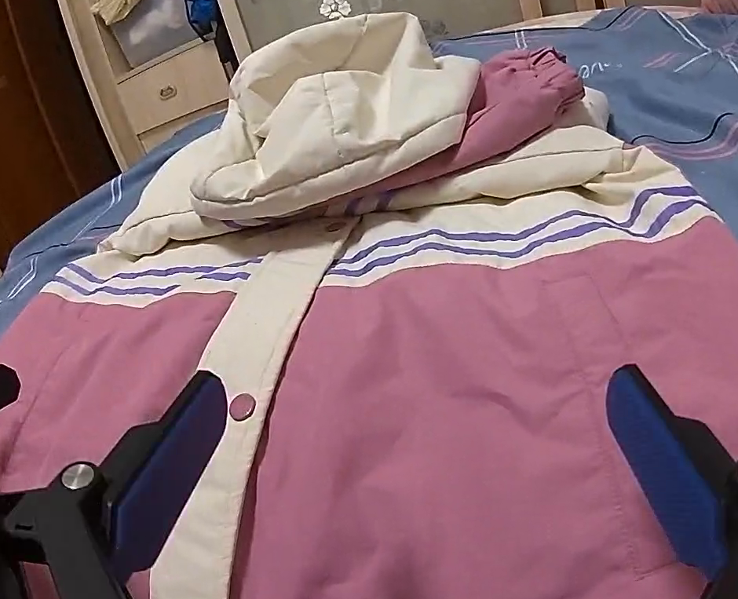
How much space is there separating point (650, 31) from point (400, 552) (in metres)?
0.89

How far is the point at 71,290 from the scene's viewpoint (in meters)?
0.38

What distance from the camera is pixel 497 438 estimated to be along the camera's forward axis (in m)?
0.18

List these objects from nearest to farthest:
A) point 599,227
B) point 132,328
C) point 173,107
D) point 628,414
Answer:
point 628,414 < point 599,227 < point 132,328 < point 173,107

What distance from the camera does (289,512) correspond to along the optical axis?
0.621ft

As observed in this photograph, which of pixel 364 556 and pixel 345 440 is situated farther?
pixel 345 440

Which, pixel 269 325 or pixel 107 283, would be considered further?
pixel 107 283

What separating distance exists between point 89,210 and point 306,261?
22.69 inches

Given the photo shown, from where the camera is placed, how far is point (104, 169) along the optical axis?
92.11 inches

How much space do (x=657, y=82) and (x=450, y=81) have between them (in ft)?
0.97

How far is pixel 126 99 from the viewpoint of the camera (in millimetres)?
1417

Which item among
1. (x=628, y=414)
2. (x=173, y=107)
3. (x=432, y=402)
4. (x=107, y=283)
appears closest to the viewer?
(x=628, y=414)

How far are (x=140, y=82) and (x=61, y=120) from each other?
1056 mm

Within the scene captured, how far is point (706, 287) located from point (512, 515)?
125 mm

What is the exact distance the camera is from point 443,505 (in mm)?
170

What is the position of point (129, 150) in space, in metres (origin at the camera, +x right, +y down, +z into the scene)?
(-0.847, -0.487, 1.483)

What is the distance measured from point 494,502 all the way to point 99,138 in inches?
110.81

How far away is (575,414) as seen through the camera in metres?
0.17

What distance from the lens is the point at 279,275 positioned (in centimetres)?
30.4

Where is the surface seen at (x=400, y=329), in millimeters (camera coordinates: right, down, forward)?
(15, 14, 232)

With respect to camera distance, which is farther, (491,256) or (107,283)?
(107,283)

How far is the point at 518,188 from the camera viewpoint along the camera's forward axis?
29.6cm

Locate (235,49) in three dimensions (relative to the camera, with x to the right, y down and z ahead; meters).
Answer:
(-0.387, -0.676, 1.185)
